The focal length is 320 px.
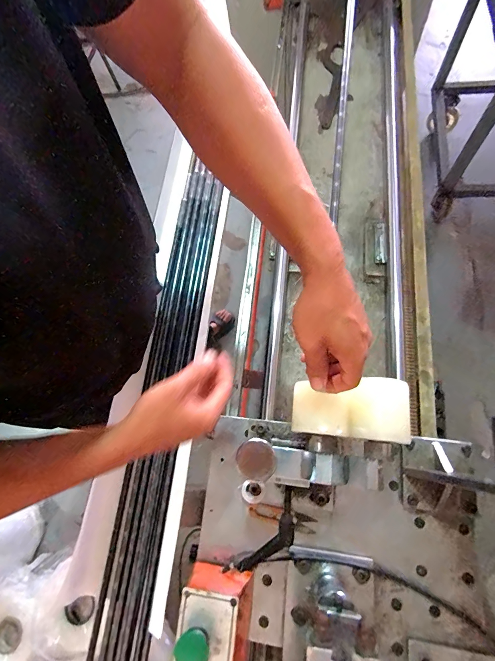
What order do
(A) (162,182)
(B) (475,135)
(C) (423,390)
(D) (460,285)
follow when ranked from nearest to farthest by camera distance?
(C) (423,390)
(A) (162,182)
(B) (475,135)
(D) (460,285)

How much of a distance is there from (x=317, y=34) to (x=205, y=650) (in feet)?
4.769

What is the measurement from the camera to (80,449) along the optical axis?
330mm

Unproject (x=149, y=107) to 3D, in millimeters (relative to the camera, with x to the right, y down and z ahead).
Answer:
(-186, -423, 614)

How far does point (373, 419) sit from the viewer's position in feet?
1.234

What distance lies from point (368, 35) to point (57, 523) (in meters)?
2.108

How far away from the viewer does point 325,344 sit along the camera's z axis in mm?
321

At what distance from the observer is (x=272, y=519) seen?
50.2 centimetres

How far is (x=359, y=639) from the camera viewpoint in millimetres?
336

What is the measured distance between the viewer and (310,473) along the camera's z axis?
39.4 centimetres

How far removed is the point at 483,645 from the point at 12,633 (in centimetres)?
146.6

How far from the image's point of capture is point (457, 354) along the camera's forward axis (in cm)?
144.3

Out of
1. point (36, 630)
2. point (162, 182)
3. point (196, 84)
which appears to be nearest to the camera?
point (196, 84)

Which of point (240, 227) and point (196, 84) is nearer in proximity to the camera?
point (196, 84)

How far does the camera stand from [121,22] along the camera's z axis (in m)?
0.270

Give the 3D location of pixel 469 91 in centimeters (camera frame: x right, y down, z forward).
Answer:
(111.3, -119.7, 162.0)

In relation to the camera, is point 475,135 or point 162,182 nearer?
point 162,182

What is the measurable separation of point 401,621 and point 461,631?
3.03 inches

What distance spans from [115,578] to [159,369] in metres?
0.326

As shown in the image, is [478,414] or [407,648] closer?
[407,648]

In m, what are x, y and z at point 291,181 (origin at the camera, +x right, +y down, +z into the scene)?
(0.041, -0.138, 0.300)

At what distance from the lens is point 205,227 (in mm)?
678

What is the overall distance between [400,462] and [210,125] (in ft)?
1.711
